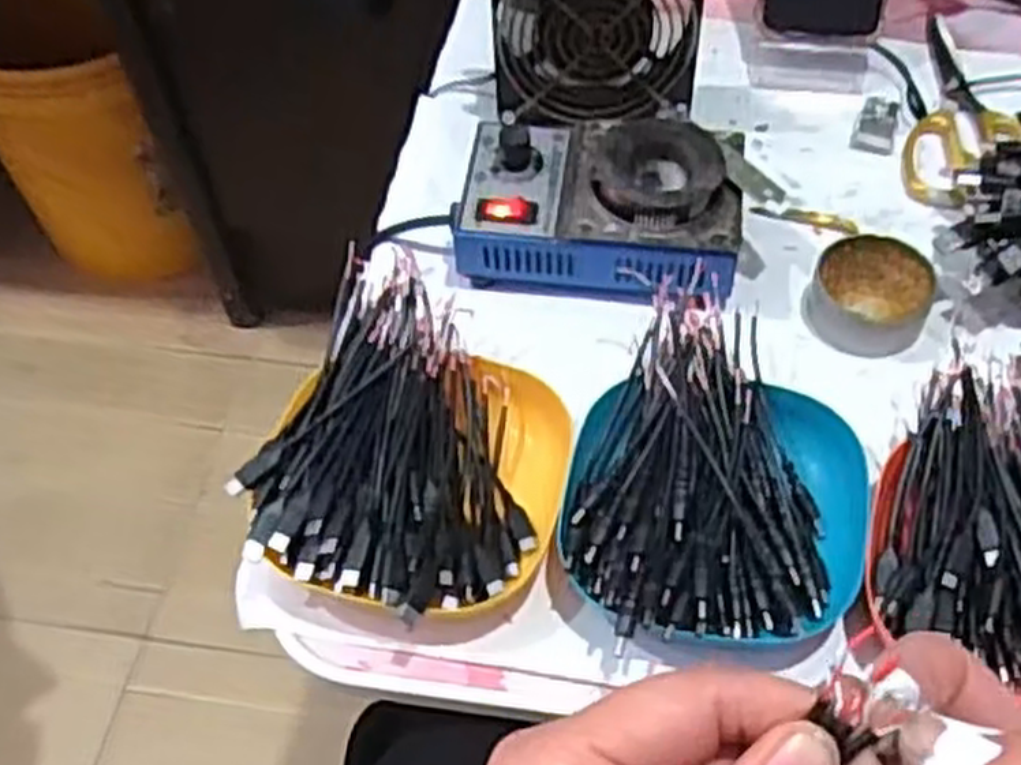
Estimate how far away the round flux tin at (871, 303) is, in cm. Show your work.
Endpoints: (806, 296), (936, 295)
True size ≈ 7.1 cm
Apparent size = √((936 - 806)² + (296 - 295)²) = 130 px
Focal length ≈ 1100 px
Distance = focal length · true size / apparent size = 1100 · 7.1 / 130 = 60.1 cm
